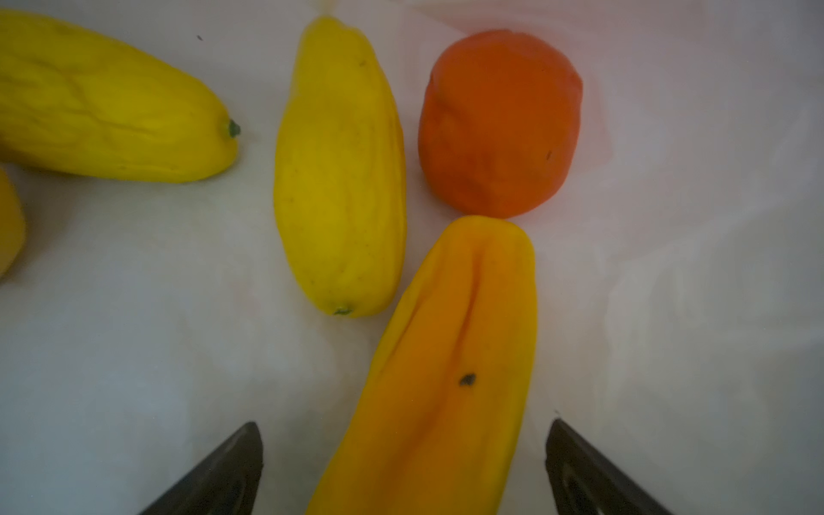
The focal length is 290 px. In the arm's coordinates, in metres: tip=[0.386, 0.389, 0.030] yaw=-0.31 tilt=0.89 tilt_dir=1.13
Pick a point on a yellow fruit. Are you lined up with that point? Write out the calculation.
Yellow fruit: at (104, 113)
Where the gripper would land if lowered vertically: (392, 433)
Gap right in the image: about -0.107 m
Gap up in the image: about 0.099 m
Image right, in the arm's axes = (cos(yaw), sin(yaw)) = (cos(-0.31), sin(-0.31)) = (0.952, -0.305)
Image up, in the arm's axes = (-sin(yaw), cos(yaw)) = (0.305, 0.952)
Move = gap right * image right + gap up * image up = -0.107 * (0.952, -0.305) + 0.099 * (0.305, 0.952) = (-0.072, 0.127) m
New position = tip + move = (0.386, 0.389) + (-0.072, 0.127) = (0.314, 0.516) m
Length of the move = sqrt((-0.072)^2 + 0.127^2) = 0.146 m
Lined up (within 0.02 m)? 0.146 >= 0.02, so no
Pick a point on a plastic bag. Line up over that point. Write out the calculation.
Plastic bag: at (164, 338)
Where the gripper would land if lowered vertically: (392, 433)
Gap right in the image: about -0.088 m
Gap up in the image: about 0.033 m
Image right, in the arm's axes = (cos(yaw), sin(yaw)) = (cos(-0.31), sin(-0.31)) = (0.952, -0.305)
Image up, in the arm's axes = (-sin(yaw), cos(yaw)) = (0.305, 0.952)
Move = gap right * image right + gap up * image up = -0.088 * (0.952, -0.305) + 0.033 * (0.305, 0.952) = (-0.074, 0.058) m
New position = tip + move = (0.386, 0.389) + (-0.074, 0.058) = (0.312, 0.447) m
Length of the move = sqrt((-0.074)^2 + 0.058^2) = 0.094 m
Lined up before moving (within 0.02 m)? 0.094 >= 0.02, so no
